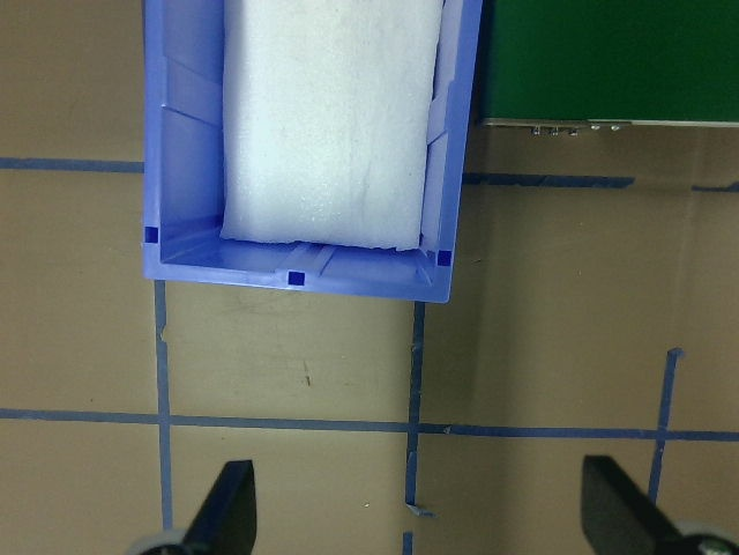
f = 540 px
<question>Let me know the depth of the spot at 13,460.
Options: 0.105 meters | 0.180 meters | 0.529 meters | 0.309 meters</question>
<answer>0.529 meters</answer>
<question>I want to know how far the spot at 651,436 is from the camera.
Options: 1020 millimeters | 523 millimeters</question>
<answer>523 millimeters</answer>
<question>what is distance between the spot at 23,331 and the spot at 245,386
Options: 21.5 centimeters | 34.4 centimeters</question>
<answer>21.5 centimeters</answer>
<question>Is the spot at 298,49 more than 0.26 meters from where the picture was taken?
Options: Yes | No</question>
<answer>Yes</answer>
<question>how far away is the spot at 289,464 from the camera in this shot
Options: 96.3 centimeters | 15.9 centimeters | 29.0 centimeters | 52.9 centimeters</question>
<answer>52.9 centimeters</answer>
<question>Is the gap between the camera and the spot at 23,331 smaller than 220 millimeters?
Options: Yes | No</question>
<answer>No</answer>
